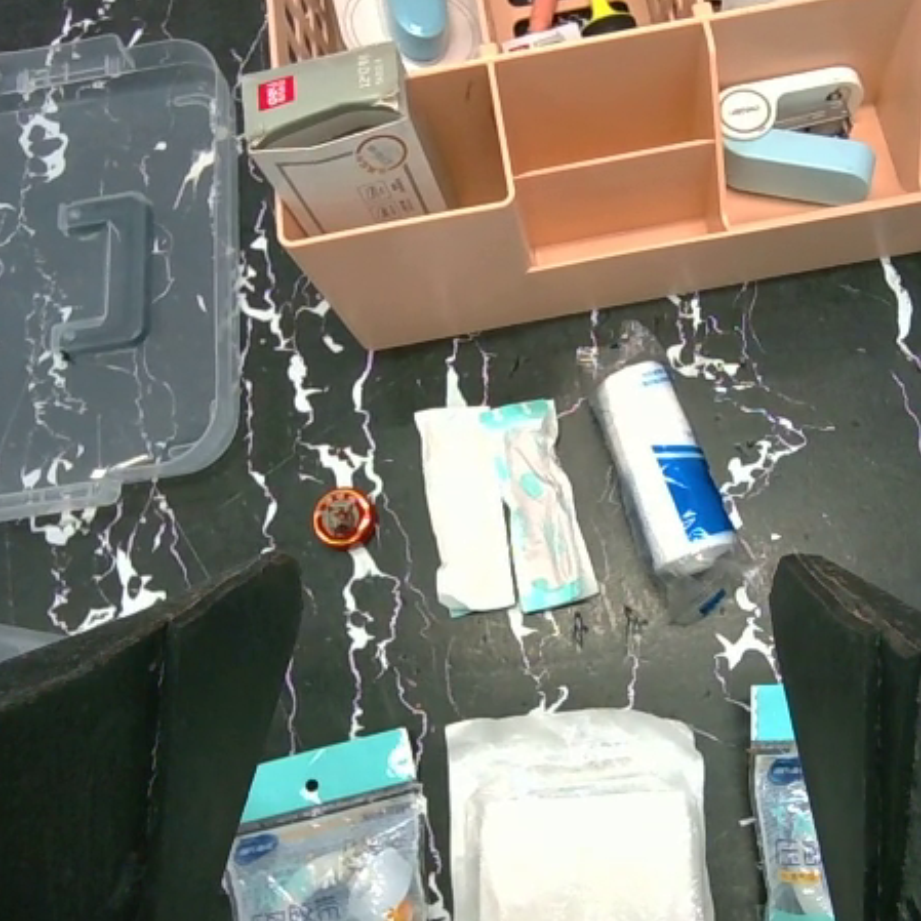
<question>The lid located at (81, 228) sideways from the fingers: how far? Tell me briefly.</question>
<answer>Roughly 230 mm to the left for the lid located at (81, 228).</answer>
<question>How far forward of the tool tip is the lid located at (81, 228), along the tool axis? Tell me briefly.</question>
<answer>Still 263 mm.</answer>
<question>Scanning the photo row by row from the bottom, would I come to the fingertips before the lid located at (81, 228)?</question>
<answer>Yes.</answer>
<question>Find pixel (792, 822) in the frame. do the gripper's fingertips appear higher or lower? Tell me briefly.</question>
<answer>The gripper's fingertips are higher in the frame.</answer>
